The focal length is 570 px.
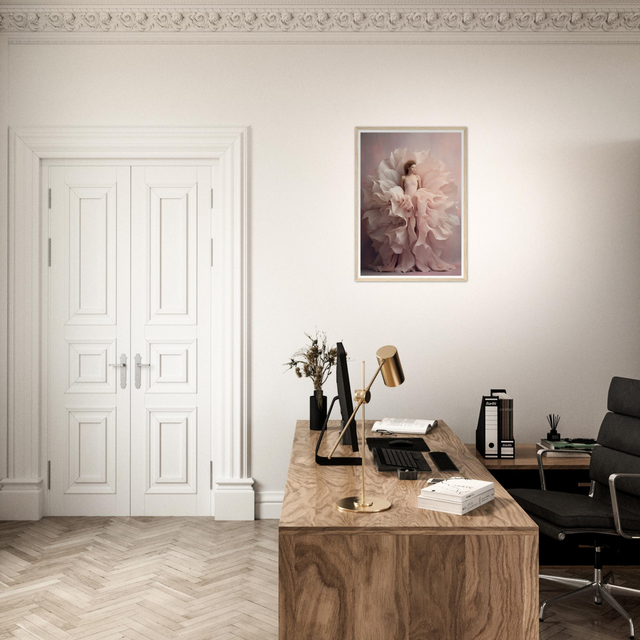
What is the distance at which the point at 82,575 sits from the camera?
307 centimetres

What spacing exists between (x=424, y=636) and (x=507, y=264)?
271 centimetres

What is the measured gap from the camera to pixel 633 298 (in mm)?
3867

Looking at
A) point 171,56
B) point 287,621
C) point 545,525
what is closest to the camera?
point 287,621

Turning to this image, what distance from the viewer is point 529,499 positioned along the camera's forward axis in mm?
2762

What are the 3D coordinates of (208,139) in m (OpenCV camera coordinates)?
(-0.76, -1.22, 3.83)

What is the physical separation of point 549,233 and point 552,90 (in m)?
0.97

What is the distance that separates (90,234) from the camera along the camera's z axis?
3.93 m

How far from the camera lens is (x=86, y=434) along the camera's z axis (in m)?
3.95

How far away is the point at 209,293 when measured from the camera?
3.95m

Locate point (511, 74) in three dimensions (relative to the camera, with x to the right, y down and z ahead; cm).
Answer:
(130, -167, 385)

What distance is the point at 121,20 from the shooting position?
3.82m

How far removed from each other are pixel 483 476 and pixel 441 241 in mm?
1984

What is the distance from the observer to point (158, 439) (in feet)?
13.0

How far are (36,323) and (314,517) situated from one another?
9.48 ft

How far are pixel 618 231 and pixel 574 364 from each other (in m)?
0.95

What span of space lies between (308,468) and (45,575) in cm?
176

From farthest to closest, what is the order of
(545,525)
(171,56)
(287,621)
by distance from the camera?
(171,56) → (545,525) → (287,621)

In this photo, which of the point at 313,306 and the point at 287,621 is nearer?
the point at 287,621

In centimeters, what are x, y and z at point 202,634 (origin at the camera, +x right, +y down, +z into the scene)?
(-52, 139, 250)

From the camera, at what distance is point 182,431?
3.96m

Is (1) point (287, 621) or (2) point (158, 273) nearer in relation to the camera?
(1) point (287, 621)
